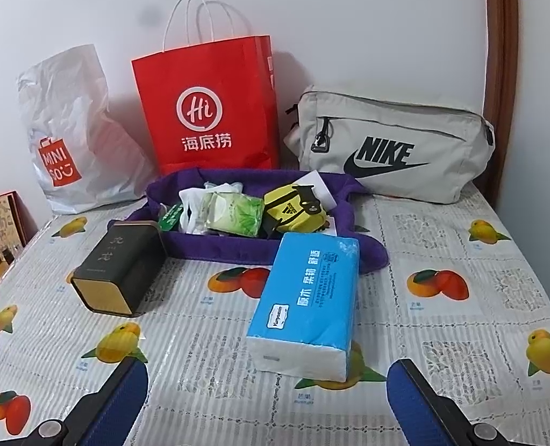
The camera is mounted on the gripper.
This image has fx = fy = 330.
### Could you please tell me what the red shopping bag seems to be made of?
The red shopping bag seems to be made of paper.

### Say the depth of the blue tissue pack located at <307, 301>. Report lengths in cm.
About 29.1cm.

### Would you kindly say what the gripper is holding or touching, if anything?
The gripper doesn't appear to be holding anything, as its fingers are apart with only the table covering visible between them.

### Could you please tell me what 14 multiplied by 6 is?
Eighty-four

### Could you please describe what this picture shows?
A robot's gripper faces a table with a patterned cover, on which several bags, a purple container of small items, a dark box and a blue pack are arranged near a pale wall.

### How far does the camera sit from the green wipes pack located at <237, 214>? Report lengths in cm.
About 45.1cm.

